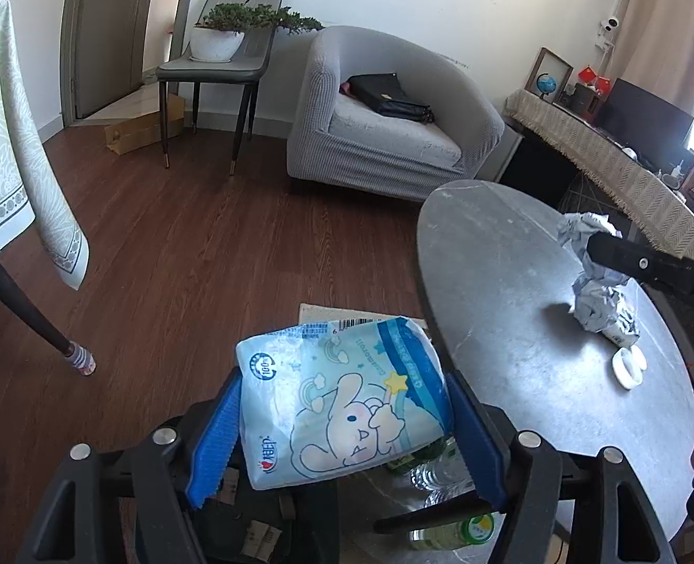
Prompt: From the camera's point of view, which is nearer: the spot at pixel x=291, y=90 or the spot at pixel x=326, y=31?
Response: It looks like the spot at pixel x=326, y=31 is nearer.

Prompt: From the camera, how far is the spot at pixel x=576, y=62?
Response: Its depth is about 113.6 cm.

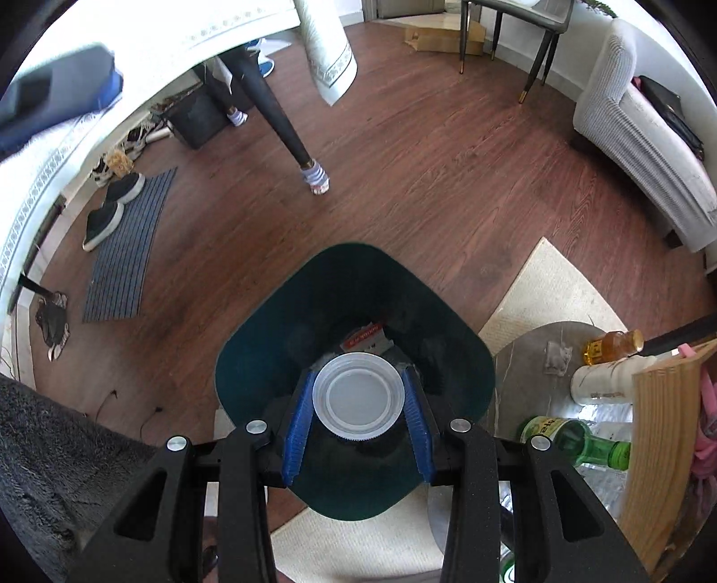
Prompt: From the camera's point of view, which is nearer: the spot at pixel x=295, y=263 or the spot at pixel x=336, y=260?
Response: It looks like the spot at pixel x=336, y=260 is nearer.

Prompt: From the camera, how far is the spot at pixel x=186, y=341?
Response: Its depth is about 55.4 cm.

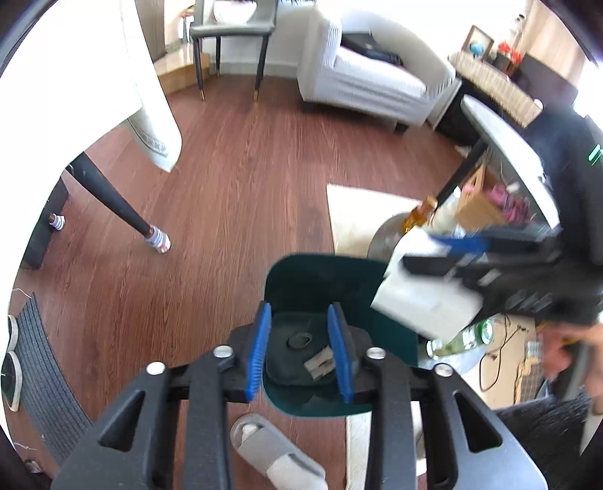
Prompt: From the camera's point of view, which is nearer: the spot at pixel x=397, y=156 or the spot at pixel x=156, y=232?
Response: It looks like the spot at pixel x=156, y=232 is nearer.

Prompt: From the camera, how far is the spot at pixel x=130, y=359?
Response: Its depth is about 41.7 cm.

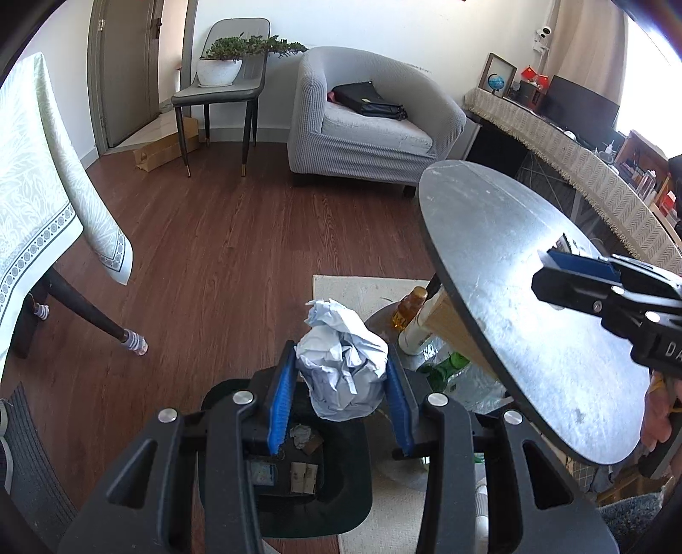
Prompt: From the camera's point of view, which is nearer: the spot at pixel x=519, y=376 or the spot at pixel x=455, y=435?
Response: It looks like the spot at pixel x=455, y=435 is nearer.

Prompt: From the camera, how far is the spot at pixel x=216, y=379?
Response: Its depth is about 56.2 cm.

